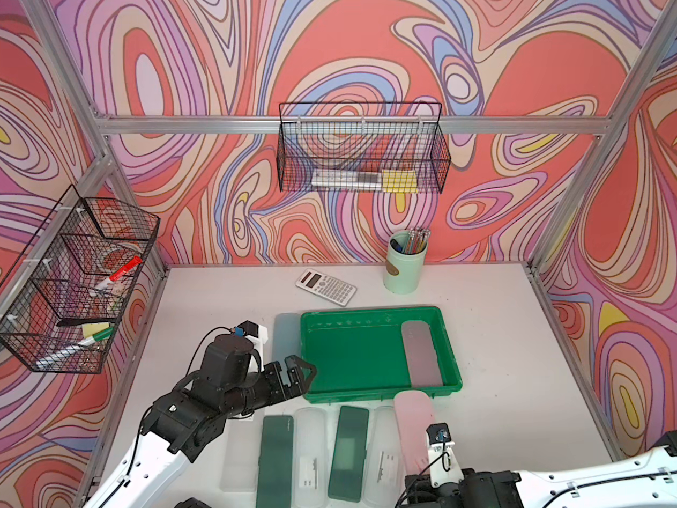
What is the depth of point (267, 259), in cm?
125.9
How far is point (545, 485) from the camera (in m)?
0.460
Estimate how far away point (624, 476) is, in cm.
44.9
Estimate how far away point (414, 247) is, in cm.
108.1
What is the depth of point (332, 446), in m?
0.873
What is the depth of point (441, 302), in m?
1.149
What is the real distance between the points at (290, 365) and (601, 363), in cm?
81.3
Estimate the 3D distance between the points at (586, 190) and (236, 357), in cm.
100.7
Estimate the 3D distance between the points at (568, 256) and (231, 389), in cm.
101.6
